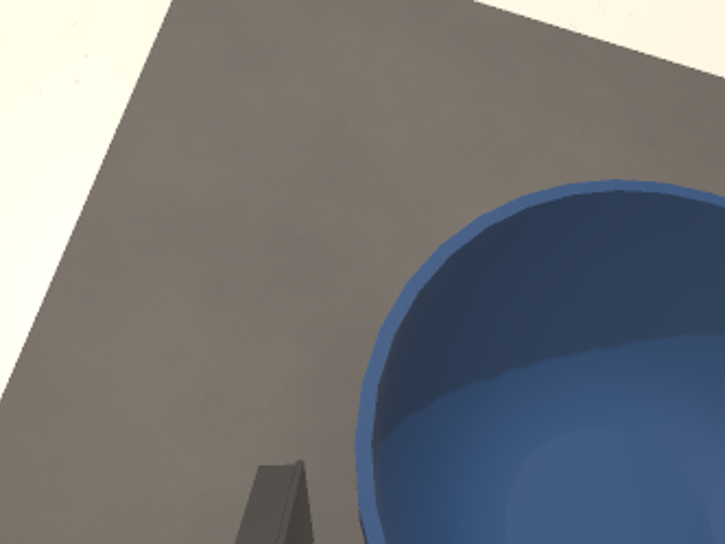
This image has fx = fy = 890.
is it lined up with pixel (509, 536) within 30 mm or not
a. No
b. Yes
a
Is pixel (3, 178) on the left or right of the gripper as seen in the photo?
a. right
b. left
b
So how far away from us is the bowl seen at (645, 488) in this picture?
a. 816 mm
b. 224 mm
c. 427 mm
b
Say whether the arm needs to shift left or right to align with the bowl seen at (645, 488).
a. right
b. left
a
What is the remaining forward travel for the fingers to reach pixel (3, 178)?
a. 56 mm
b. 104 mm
b
